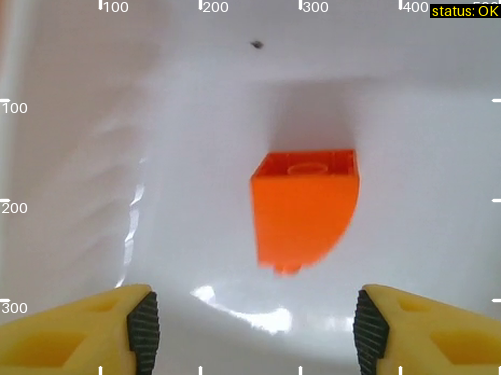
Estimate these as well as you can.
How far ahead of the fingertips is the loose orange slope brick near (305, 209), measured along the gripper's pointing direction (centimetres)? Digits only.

3.1

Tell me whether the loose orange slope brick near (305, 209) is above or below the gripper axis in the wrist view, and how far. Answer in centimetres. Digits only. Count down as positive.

-0.4

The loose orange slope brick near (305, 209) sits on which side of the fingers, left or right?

right

